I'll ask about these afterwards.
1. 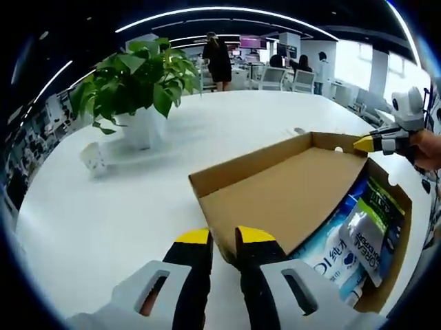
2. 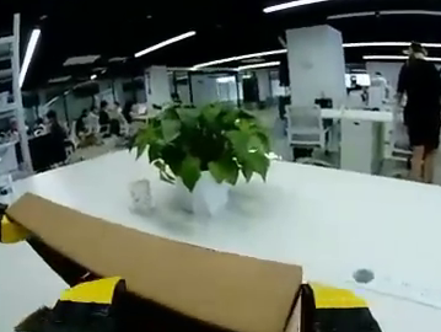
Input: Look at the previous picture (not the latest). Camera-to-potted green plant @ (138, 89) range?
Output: Roughly 242 mm.
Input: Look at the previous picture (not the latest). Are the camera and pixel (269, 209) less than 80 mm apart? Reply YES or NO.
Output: NO.
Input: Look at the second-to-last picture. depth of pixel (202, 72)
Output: Roughly 2475 mm.
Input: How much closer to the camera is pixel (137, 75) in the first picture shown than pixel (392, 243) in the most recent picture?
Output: 242 mm.
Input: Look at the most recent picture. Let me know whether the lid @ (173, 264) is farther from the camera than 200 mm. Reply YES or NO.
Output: NO.
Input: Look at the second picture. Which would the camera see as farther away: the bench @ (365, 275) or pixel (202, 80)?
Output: Pixel (202, 80).
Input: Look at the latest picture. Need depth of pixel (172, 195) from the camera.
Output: Roughly 869 mm.
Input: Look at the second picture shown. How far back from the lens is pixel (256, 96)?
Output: Roughly 5570 mm.
